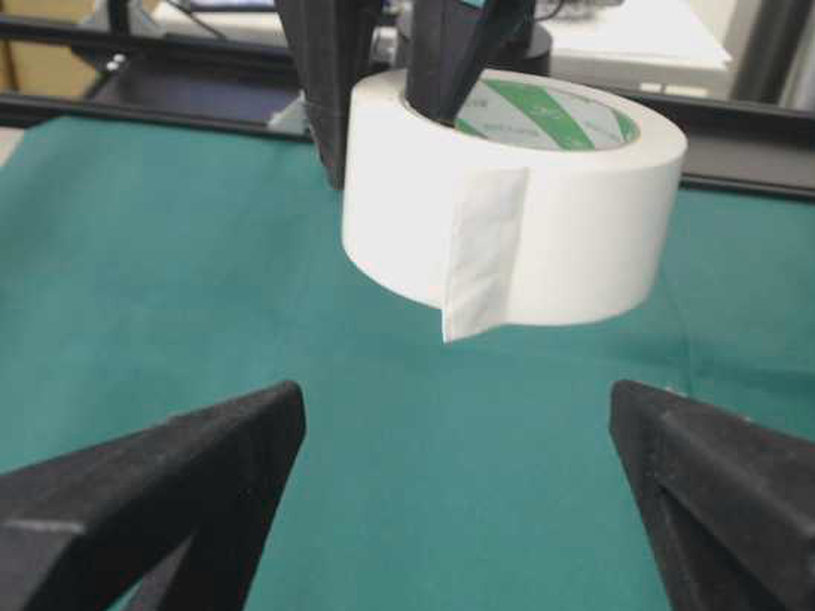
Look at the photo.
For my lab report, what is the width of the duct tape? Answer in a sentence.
To grasp the duct tape, the gripper must open about 0.103 m.
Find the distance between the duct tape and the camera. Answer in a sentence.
Along the camera's viewing axis, the duct tape is 0.271 m out.
